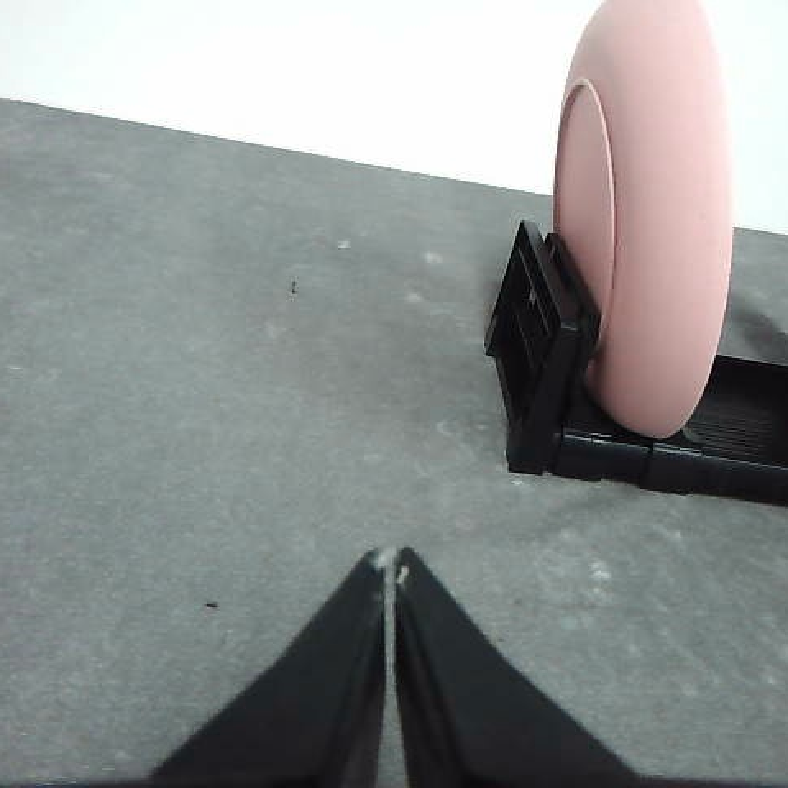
Please estimate how far the pink plate at pixel x=657, y=230 lies ahead of the gripper tips along its pointing axis. In m, please. 0.161 meters.
How far should the hand move laterally to line up with the pink plate at pixel x=657, y=230? In m, please. Right: 0.093 meters.
